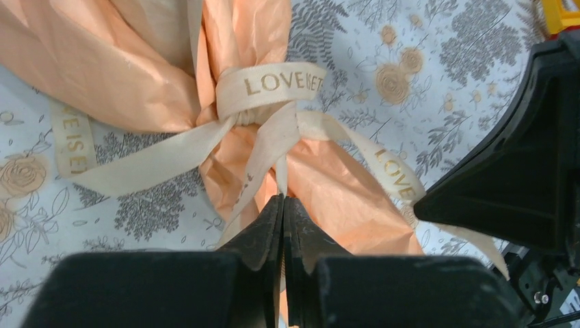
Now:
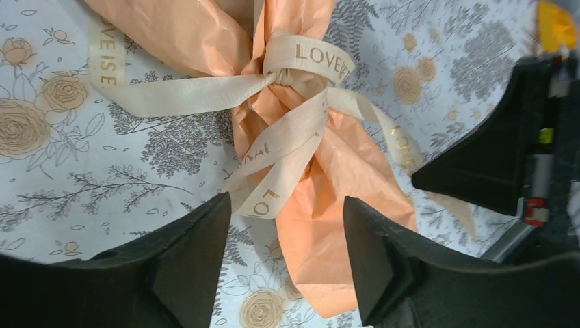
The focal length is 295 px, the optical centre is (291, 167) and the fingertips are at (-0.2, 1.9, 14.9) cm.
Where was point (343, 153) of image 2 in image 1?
[323, 186]
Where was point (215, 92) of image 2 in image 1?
[176, 154]
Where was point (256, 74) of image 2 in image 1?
[214, 121]
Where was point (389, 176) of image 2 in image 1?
[378, 200]
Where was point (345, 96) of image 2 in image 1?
[312, 121]
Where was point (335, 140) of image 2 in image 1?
[312, 174]
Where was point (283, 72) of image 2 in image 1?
[242, 112]
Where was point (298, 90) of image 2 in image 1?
[262, 123]
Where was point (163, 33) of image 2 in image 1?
[102, 101]
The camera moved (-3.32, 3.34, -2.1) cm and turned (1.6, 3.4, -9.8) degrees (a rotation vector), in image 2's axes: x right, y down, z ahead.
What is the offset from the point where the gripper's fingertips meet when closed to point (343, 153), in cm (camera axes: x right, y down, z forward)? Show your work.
Same point in image 1: (323, 186)
Lens distortion: small
With the camera's turn undone = (323, 186) rotated by (-1.6, -3.4, 9.8) degrees = (301, 198)
Shift in y = 198 − 153 = 45 px
Pixels from centre = 198 − 167 = 31 px
Depth = (focal length × move down − pixels from centre × move ahead) / shift = (295 × 3.34 − 31 × (-2.1)) / 45 = (985.3 − (-65.1)) / 45 = 1050.4 / 45 = 23.3 cm
Right of the camera = (x − centre x) × depth / focal length = (343 − 291) × 23.3 / 295 = 4.1 cm
Down from the camera = (y − centre y) × depth / focal length = (153 − 167) × 23.3 / 295 = -1.1 cm
From the fingertips = (right, down, depth) − fingertips = (4.1, -1.1, 23.3) − (-0.2, 1.9, 14.9) = (4.3, -3.0, 8.4) cm
Between the fingers? no
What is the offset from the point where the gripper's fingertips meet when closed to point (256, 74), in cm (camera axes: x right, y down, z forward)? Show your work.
Same point in image 1: (214, 121)
Lens distortion: small
With the camera's turn undone = (214, 121) rotated by (-1.6, -3.4, 9.8) degrees = (204, 115)
Shift in x = 204 − 256 = -52 px
Pixels from centre = 204 − 291 = -87 px
Depth = (focal length × move right − pixels from centre × move ahead) / shift = (295 × (-3.32) − (-87) × (-2.1)) / (-52) = (-979.4 − 182.7) / (-52) = -1162.1 / (-52) = 22.3 cm
Right of the camera = (x − centre x) × depth / focal length = (256 − 291) × 22.3 / 295 = -2.6 cm
Down from the camera = (y − centre y) × depth / focal length = (74 − 167) × 22.3 / 295 = -7.0 cm
From the fingertips = (right, down, depth) − fingertips = (-2.6, -7.0, 22.3) − (-0.2, 1.9, 14.9) = (-2.4, -8.9, 7.4) cm
Between the fingers? no
